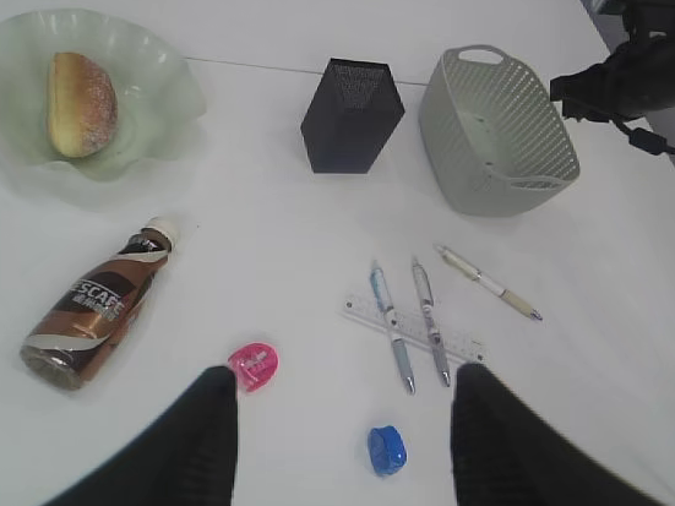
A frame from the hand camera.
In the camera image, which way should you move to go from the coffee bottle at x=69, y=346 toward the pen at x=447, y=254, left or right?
Right.
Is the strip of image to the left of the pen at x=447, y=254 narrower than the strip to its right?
No.
